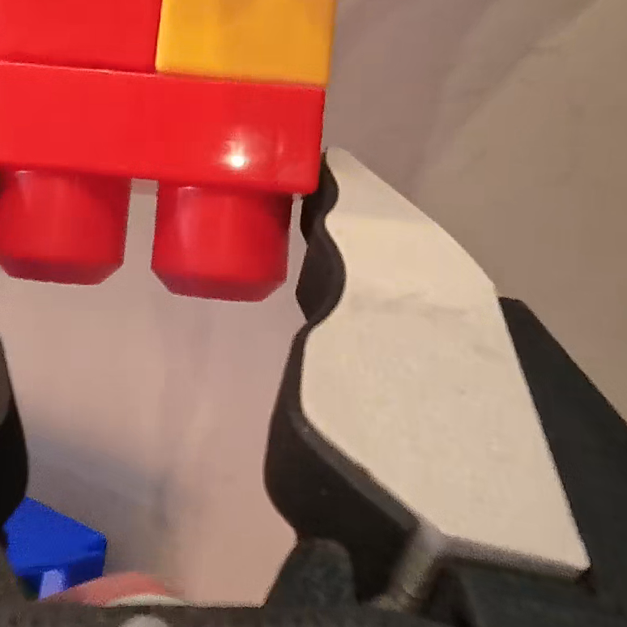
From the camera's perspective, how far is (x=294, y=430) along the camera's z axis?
0.249ft

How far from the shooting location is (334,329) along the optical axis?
0.288 feet

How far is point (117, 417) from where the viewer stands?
0.340 m

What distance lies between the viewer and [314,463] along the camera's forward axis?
0.074 metres

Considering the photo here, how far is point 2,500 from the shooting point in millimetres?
73

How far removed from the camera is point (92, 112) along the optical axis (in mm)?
103

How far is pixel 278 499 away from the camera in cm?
8.3
